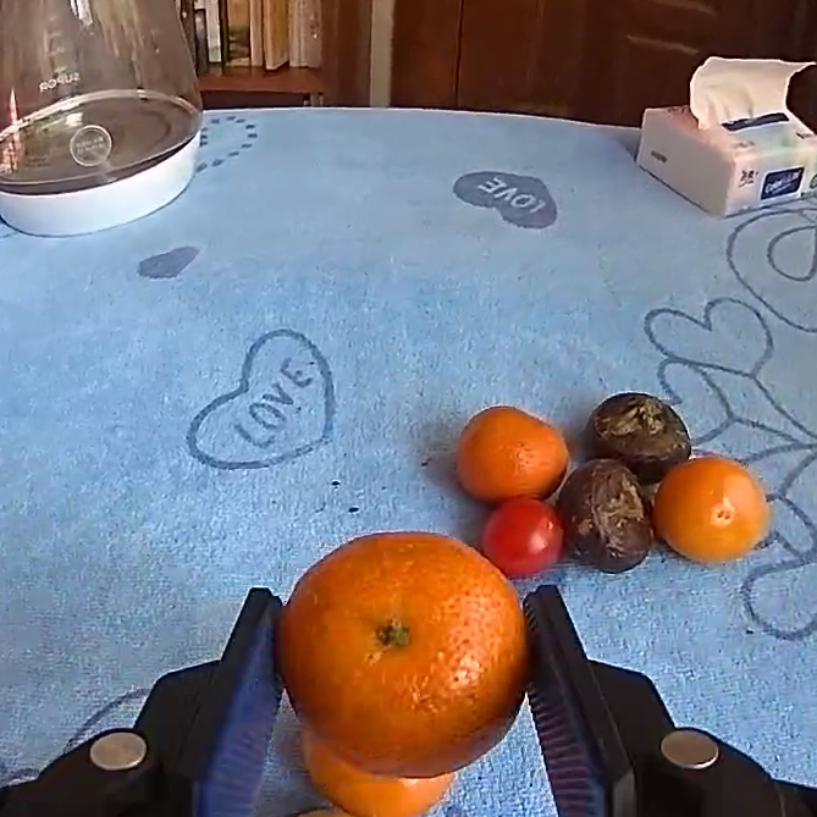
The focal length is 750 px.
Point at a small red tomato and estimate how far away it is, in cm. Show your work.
Pixel: (522, 537)
Opposite edges: (495, 508), (551, 564)
Span in pixels = sqrt((551 - 495)**2 + (564 - 508)**2) = 79 px
Physical span ~ 2.7 cm
Depth = focal length * physical span / span in pixels = 750 * 2.7 / 79 = 25.6 cm
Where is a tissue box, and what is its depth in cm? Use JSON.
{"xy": [732, 169], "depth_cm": 44.4}
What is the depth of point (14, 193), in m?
0.394
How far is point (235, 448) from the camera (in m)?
0.292
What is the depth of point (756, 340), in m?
0.361
